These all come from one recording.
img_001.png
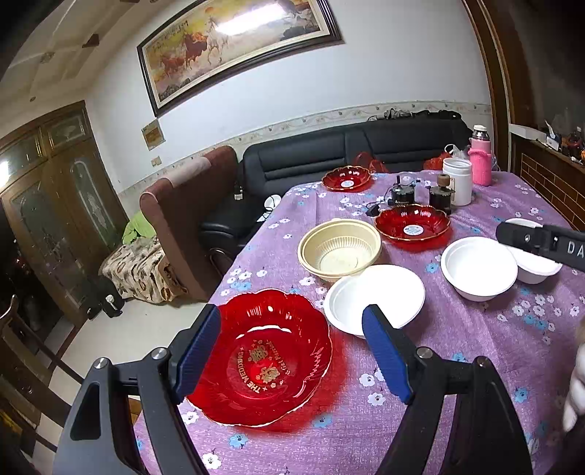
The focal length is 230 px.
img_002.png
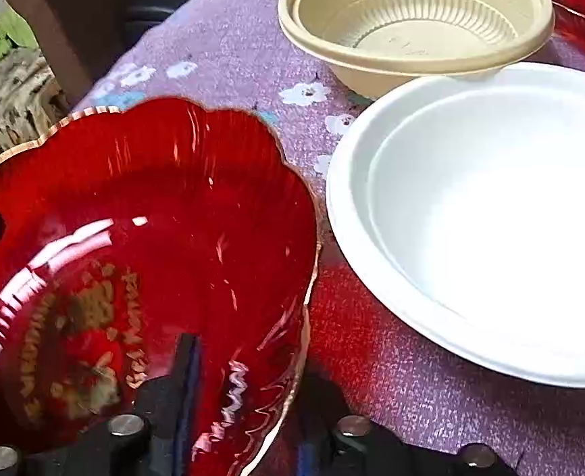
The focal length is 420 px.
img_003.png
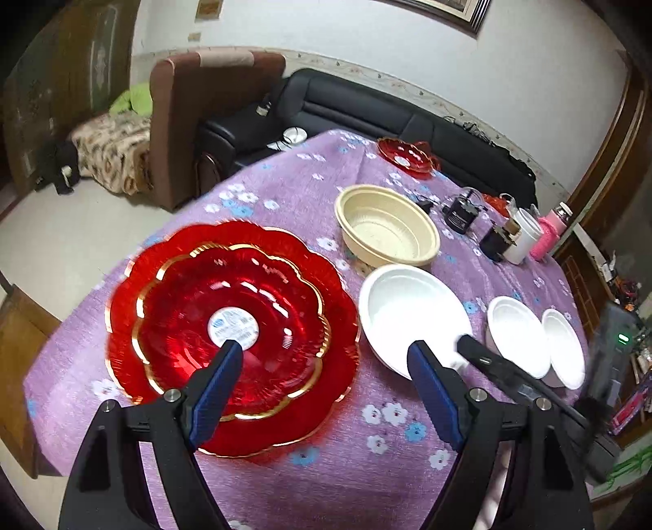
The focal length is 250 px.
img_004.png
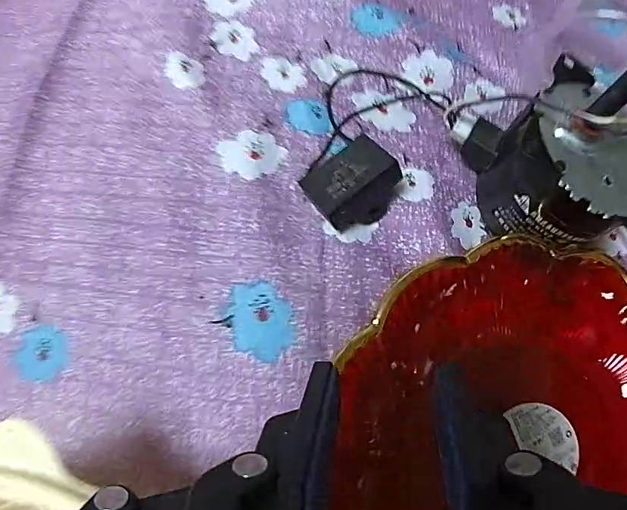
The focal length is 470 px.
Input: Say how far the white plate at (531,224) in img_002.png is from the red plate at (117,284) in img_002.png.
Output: 164 millimeters.
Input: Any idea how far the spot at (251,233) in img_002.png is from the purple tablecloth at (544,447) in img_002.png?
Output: 124 millimeters.
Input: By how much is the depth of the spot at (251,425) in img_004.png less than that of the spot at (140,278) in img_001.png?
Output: 1400 millimeters.
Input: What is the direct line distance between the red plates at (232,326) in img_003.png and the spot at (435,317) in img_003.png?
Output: 207 millimeters.
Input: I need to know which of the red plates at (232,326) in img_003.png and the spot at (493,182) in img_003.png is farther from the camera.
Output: The spot at (493,182) in img_003.png.
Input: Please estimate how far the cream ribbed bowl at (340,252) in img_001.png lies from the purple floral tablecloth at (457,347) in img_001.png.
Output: 275 millimeters.
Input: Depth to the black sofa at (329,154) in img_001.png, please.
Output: 1461 millimeters.
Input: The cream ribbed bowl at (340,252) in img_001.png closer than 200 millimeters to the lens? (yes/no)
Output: No.
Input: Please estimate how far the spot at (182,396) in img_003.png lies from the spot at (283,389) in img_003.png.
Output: 114 millimeters.
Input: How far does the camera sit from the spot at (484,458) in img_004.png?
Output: 86 millimeters.
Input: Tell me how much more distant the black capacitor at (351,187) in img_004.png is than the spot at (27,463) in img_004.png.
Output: 71 millimeters.
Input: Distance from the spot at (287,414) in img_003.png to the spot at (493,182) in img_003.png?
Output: 1653 millimeters.
